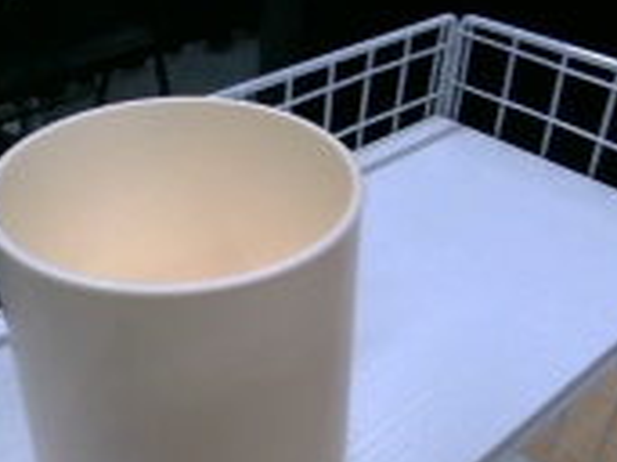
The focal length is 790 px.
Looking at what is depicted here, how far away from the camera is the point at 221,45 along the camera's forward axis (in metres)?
2.776

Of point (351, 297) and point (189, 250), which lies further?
point (189, 250)

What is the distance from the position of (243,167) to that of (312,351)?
6.2 centimetres

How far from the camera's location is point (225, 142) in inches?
7.89

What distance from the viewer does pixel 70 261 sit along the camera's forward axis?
19.6cm

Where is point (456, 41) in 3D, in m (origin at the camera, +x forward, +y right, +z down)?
(0.395, 0.072, -0.092)

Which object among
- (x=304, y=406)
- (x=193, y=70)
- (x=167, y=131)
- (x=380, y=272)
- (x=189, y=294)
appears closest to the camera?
(x=189, y=294)

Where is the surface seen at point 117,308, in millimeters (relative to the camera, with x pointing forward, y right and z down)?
(137, -34, 14)

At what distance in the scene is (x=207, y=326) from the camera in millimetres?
140

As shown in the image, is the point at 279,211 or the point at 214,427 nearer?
the point at 214,427

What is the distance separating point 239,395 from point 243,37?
278.1cm

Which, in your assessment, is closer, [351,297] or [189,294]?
[189,294]

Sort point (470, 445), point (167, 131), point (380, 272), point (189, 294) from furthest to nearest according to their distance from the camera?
1. point (380, 272)
2. point (470, 445)
3. point (167, 131)
4. point (189, 294)

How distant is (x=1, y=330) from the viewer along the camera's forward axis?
259mm

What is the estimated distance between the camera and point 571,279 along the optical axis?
0.295 m

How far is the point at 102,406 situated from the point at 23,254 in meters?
0.034

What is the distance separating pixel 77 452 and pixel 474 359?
13.9 centimetres

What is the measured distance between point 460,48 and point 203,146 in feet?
0.763

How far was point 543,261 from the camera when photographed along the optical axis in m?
0.305

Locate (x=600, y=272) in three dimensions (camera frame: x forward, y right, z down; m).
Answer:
(0.300, 0.110, 0.016)

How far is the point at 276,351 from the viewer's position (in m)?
0.150

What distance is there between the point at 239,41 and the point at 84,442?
276.3cm

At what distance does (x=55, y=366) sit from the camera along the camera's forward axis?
0.151 m
